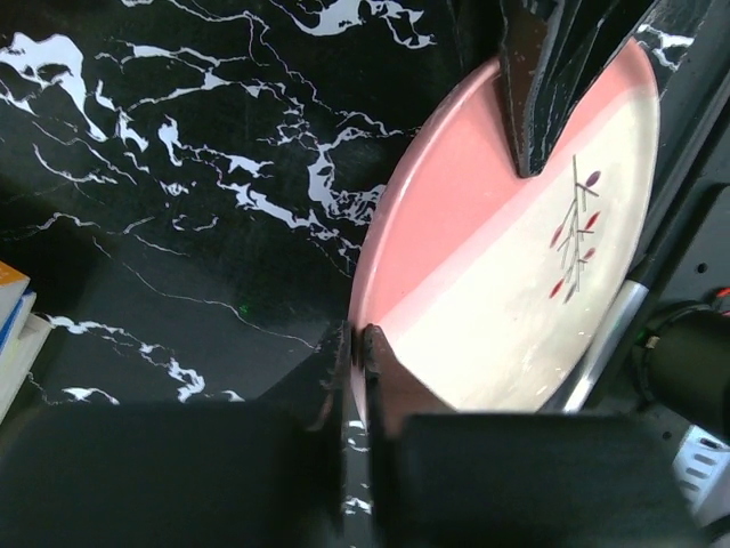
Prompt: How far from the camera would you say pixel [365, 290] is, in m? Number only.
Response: 0.141

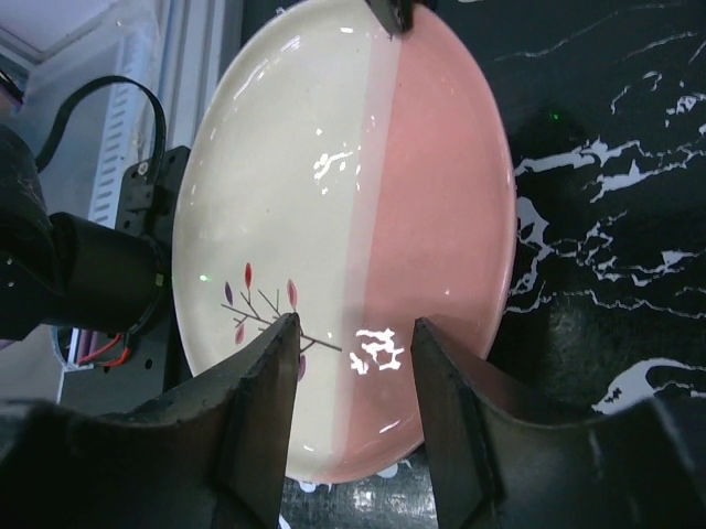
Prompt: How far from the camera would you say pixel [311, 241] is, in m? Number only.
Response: 0.196

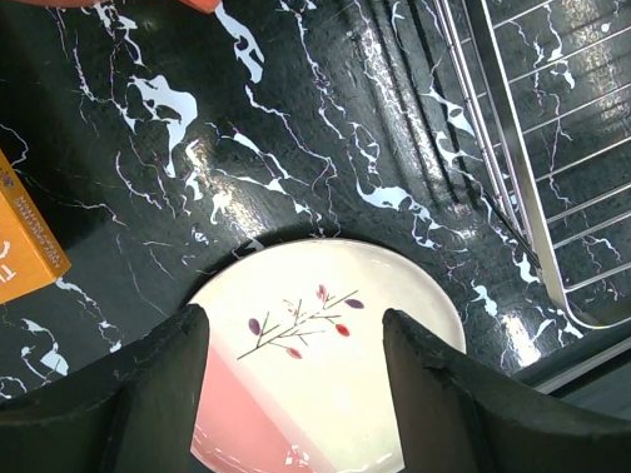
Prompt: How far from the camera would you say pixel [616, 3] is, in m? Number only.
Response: 0.285

